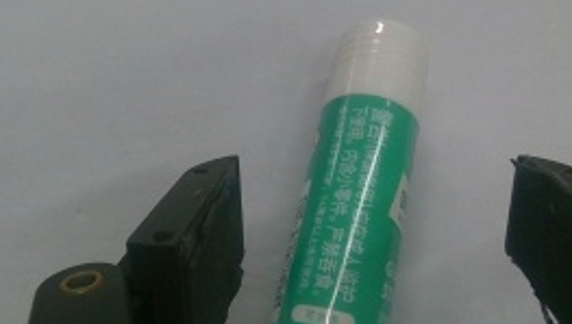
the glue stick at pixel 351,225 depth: 9.5 cm.
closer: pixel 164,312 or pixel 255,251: Pixel 164,312.
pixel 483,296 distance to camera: 11.5 cm.
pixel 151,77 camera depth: 13.7 cm.
